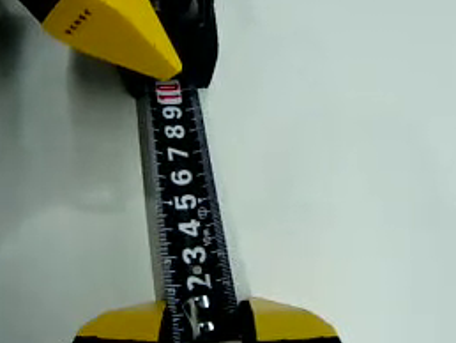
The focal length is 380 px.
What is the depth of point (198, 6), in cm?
13.2
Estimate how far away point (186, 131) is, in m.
0.144
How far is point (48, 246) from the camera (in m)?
0.137
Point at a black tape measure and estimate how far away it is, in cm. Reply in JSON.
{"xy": [188, 232], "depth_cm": 12.3}
